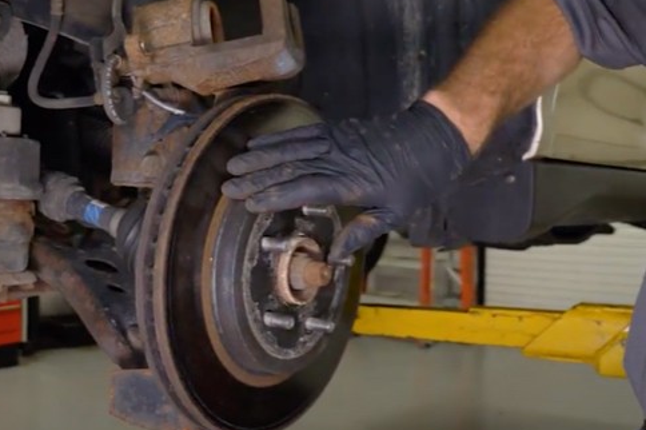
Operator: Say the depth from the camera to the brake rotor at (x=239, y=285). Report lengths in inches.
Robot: 50.7 inches
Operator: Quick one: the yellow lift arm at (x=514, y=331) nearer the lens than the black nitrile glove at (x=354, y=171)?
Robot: no
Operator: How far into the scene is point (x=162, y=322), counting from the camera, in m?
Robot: 1.267 metres
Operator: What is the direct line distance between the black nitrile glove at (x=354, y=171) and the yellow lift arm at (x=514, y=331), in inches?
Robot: 48.1 inches
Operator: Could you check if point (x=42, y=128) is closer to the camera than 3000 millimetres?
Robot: yes
